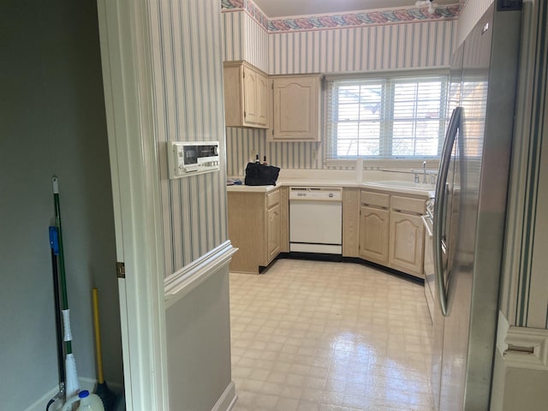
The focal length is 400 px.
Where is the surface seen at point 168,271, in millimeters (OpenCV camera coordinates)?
(-387, 240, 1459)

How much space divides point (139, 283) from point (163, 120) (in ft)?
1.85

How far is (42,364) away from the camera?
2010 mm

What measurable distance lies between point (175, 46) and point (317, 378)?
1867 millimetres

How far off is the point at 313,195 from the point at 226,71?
1566 millimetres

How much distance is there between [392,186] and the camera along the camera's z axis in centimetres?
402

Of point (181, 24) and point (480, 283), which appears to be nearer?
point (480, 283)

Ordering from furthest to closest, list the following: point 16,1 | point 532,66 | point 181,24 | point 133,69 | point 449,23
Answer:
1. point 449,23
2. point 16,1
3. point 181,24
4. point 133,69
5. point 532,66

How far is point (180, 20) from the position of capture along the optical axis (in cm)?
149

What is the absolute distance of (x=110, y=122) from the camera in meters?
1.28

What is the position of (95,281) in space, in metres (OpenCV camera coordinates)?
(-0.88, 0.37, 1.96)

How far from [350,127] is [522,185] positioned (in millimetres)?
3842

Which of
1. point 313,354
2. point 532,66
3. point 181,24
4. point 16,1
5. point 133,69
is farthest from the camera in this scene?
point 313,354

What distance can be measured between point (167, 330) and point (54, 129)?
1128 millimetres

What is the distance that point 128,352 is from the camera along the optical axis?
1.40 meters

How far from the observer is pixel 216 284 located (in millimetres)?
1883

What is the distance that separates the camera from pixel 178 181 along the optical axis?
150 centimetres

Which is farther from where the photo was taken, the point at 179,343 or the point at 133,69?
the point at 179,343

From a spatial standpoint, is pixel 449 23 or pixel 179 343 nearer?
pixel 179 343

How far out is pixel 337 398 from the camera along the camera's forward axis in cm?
209

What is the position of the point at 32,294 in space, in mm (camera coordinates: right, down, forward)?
(-1186, 434, 1956)

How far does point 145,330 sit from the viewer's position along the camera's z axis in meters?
1.37

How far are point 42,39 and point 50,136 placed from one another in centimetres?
44
